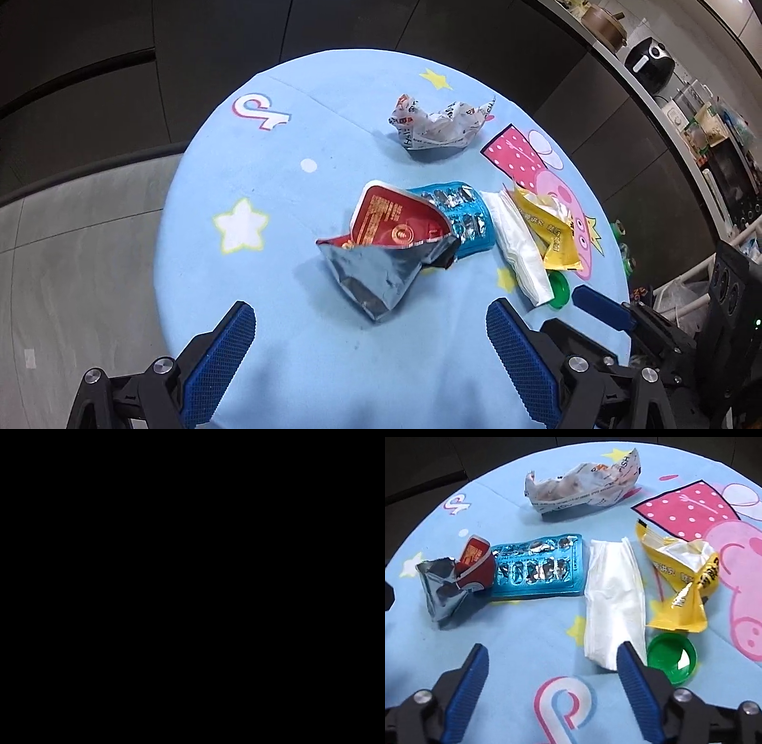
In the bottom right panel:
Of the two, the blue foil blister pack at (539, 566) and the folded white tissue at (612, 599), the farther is the blue foil blister pack.
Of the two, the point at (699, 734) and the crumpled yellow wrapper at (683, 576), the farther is the crumpled yellow wrapper at (683, 576).
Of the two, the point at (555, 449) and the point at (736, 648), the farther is the point at (555, 449).
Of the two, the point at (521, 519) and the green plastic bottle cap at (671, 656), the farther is the point at (521, 519).
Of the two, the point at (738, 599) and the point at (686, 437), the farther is the point at (686, 437).
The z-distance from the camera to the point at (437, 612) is 18.9 centimetres.
